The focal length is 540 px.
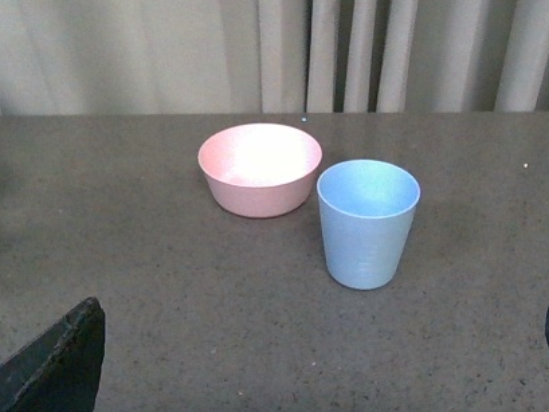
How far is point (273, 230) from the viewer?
491 mm

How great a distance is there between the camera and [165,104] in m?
0.714

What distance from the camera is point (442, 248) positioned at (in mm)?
463

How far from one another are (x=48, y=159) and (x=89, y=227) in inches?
6.16

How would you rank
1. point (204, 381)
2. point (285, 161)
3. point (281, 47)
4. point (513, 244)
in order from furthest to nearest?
point (281, 47), point (285, 161), point (513, 244), point (204, 381)

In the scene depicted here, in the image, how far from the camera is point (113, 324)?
40.2 centimetres

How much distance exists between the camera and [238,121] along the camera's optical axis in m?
0.680

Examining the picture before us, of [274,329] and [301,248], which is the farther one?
[301,248]

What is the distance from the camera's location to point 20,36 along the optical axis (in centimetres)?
65.7

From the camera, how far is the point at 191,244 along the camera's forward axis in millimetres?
476

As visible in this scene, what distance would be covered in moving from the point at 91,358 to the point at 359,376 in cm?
29.3

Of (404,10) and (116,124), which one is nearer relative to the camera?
(404,10)

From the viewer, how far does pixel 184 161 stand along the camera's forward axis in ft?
1.955

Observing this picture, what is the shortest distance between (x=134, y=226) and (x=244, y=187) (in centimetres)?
11.2

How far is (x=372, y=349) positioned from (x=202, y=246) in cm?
17.7

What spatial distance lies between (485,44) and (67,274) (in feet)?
1.806

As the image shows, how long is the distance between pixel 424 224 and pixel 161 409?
0.923ft

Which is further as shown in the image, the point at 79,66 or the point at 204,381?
the point at 79,66

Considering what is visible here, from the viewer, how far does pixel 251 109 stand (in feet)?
2.304

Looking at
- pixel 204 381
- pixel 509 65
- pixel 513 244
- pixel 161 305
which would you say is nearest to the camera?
pixel 204 381

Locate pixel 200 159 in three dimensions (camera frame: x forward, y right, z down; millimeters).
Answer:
(514, -71, -45)

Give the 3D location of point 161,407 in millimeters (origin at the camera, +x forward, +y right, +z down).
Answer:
(345, -72, 128)

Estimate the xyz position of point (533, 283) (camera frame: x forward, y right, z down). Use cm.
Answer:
(42.8, 20.8, 6.2)
